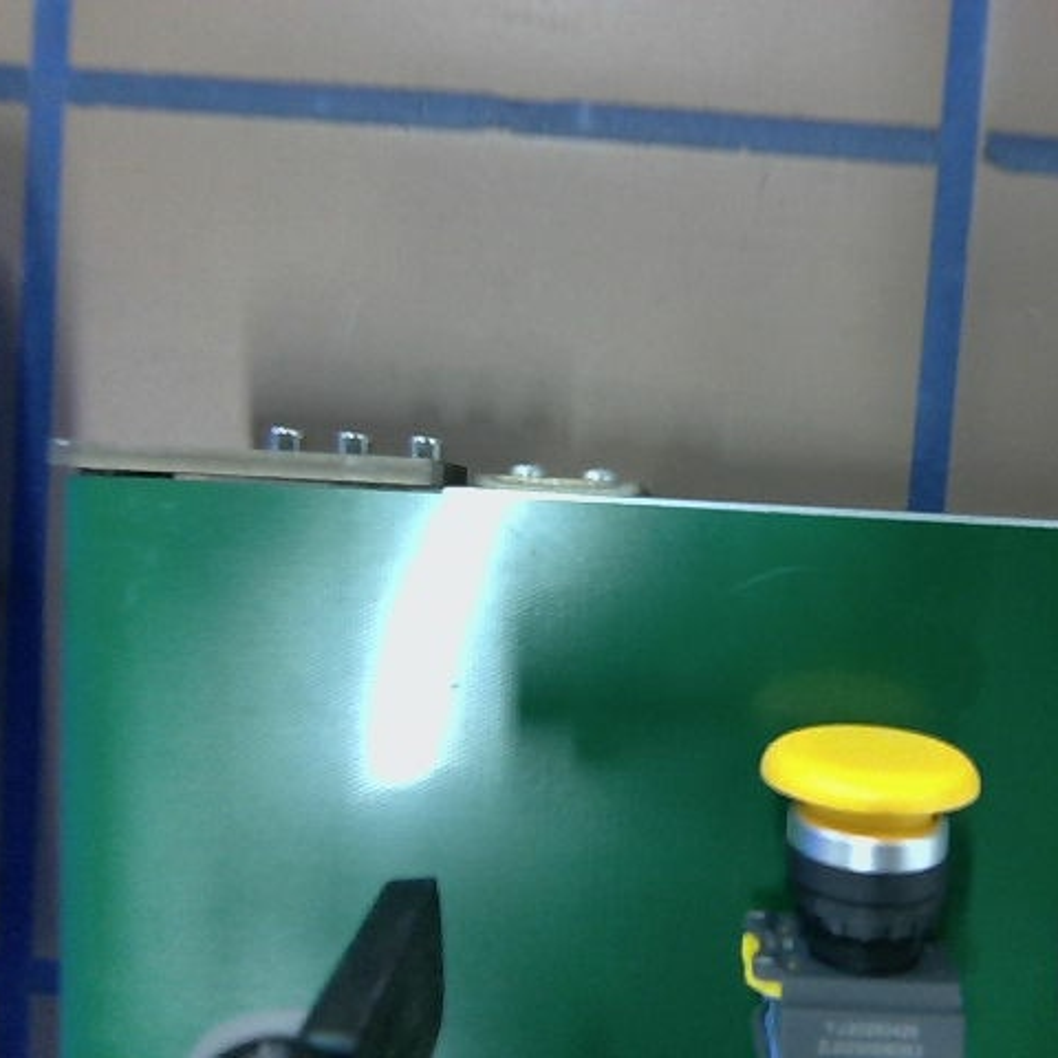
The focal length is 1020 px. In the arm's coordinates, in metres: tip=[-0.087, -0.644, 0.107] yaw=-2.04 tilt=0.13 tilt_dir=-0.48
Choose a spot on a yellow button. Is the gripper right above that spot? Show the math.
Yellow button: pixel (869, 781)
Where the gripper would land: (745, 816)
Gap right in the image ≈ 0.023 m
Gap up in the image ≈ 0.010 m
Image right, in the arm's axes = (cos(yaw), sin(yaw)) = (cos(-2.04), sin(-2.04)) = (-0.452, -0.892)
Image up, in the arm's axes = (-sin(yaw), cos(yaw)) = (0.892, -0.452)
Move = gap right · image right + gap up · image up = 0.023 · (-0.452, -0.892) + 0.010 · (0.892, -0.452) = (-0.001, -0.025) m
Goal = tip + move = (-0.087, -0.644) + (-0.001, -0.025) = (-0.088, -0.669) m
Distance to move = √((-0.001)² + (-0.025)²) = 0.025 m
Lined up (within 0.02 m)? 0.025 ≥ 0.02, so no
